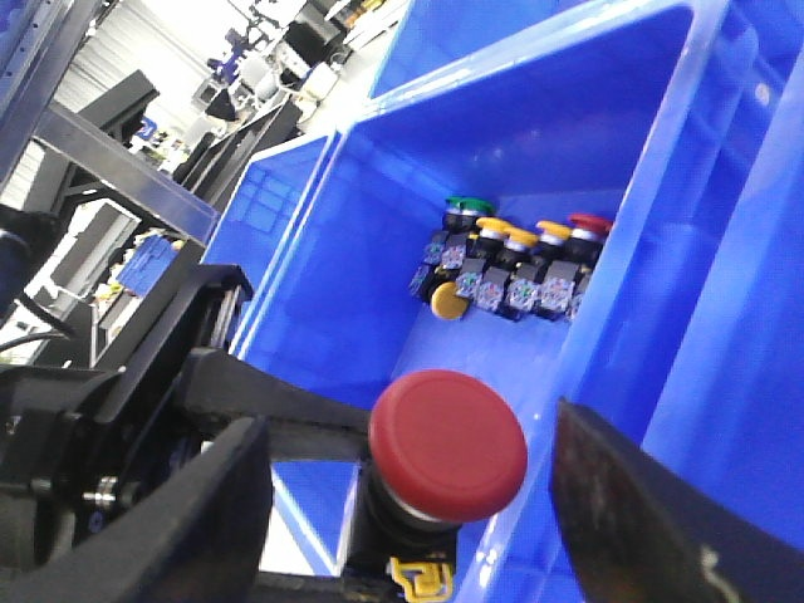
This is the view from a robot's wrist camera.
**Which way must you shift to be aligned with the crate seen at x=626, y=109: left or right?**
Right.

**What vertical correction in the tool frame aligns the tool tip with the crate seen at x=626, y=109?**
0.040 m up.

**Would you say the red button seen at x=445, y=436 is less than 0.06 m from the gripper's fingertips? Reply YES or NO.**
YES.

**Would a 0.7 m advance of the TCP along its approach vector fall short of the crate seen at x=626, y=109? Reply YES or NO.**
NO.

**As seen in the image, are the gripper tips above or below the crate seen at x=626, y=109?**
Below.

